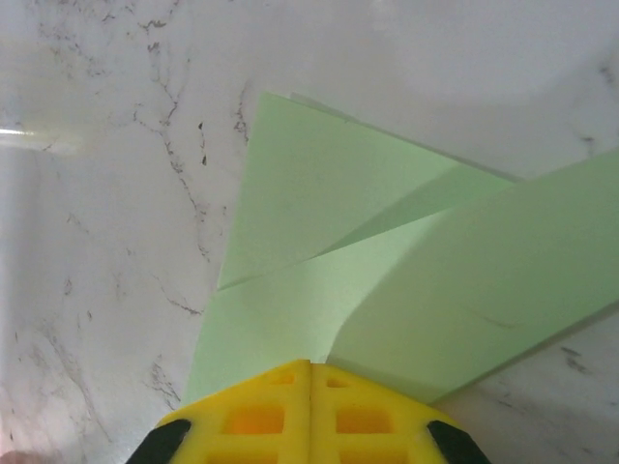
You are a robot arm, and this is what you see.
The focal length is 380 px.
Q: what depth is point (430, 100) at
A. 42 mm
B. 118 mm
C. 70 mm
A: C
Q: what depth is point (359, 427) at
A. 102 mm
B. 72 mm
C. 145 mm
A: B
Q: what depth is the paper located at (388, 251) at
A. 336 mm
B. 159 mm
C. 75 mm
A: C
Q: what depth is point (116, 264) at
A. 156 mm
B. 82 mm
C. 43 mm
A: A
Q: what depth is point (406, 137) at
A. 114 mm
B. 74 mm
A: B
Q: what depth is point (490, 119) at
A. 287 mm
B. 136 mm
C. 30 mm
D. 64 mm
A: D
